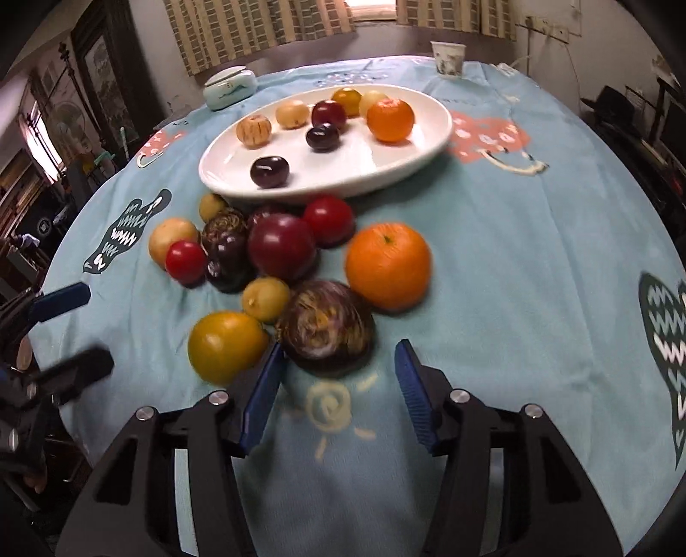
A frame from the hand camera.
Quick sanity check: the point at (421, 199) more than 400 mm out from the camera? No.
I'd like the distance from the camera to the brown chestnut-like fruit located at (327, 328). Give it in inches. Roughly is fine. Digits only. 4
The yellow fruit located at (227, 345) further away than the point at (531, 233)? No.
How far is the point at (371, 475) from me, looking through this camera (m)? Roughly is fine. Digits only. 0.09
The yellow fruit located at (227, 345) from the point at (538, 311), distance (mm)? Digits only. 161
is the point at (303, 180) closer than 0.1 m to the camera No.
